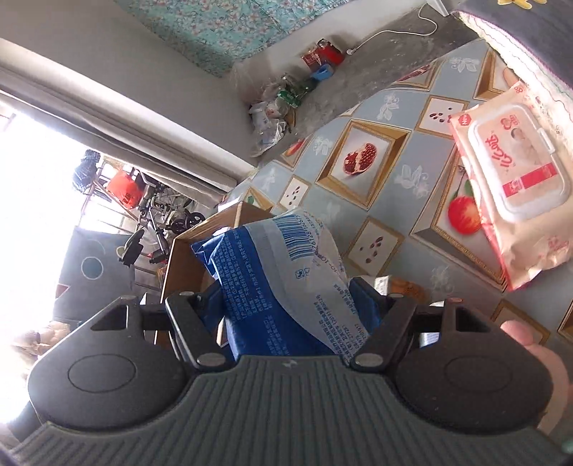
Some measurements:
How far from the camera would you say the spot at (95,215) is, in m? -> Depth: 2.146 m.
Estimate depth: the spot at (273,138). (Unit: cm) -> It's roughly 166.3 cm from the lens.
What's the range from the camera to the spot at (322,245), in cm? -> It's 13.5 cm away.
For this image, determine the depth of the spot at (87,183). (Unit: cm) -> Depth: 179.9 cm.
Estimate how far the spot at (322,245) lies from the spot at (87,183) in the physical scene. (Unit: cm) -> Somewhere around 243.0 cm.
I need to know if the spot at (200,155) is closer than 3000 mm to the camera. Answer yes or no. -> Yes.
